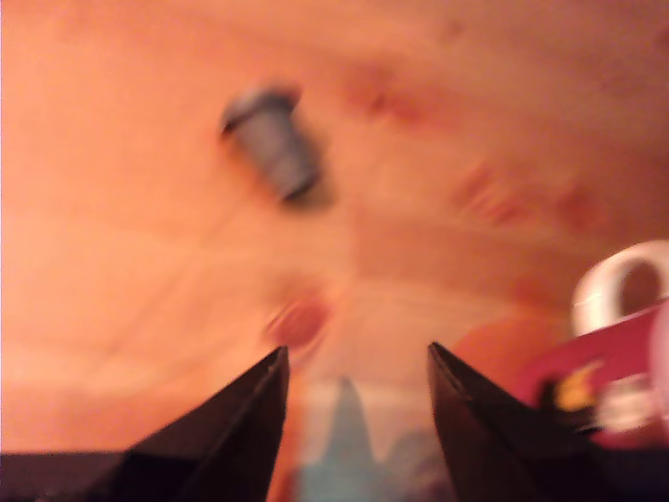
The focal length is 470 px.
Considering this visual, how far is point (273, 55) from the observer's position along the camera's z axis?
258 mm

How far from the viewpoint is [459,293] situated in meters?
0.23

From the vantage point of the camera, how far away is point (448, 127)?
0.29 meters

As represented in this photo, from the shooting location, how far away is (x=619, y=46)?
420 millimetres

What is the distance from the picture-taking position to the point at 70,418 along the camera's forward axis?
0.504 ft

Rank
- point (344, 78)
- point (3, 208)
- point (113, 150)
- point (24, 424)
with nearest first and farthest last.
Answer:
1. point (24, 424)
2. point (3, 208)
3. point (113, 150)
4. point (344, 78)

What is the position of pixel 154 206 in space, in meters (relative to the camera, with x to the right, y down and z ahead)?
(-0.076, -0.020, 0.196)

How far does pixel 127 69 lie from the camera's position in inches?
8.66

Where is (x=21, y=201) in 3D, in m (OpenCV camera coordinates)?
(-0.118, -0.020, 0.177)

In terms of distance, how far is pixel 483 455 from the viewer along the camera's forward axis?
0.287 ft

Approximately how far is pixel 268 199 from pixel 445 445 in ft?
0.46

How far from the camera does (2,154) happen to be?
0.598 ft

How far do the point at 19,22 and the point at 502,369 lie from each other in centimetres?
27.2

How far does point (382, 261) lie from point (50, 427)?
14.5cm

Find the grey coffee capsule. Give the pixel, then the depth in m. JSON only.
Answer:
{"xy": [272, 141], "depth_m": 0.194}

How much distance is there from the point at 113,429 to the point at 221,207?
9.6 centimetres

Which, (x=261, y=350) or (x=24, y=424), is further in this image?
(x=261, y=350)

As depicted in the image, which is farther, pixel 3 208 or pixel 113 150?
pixel 113 150
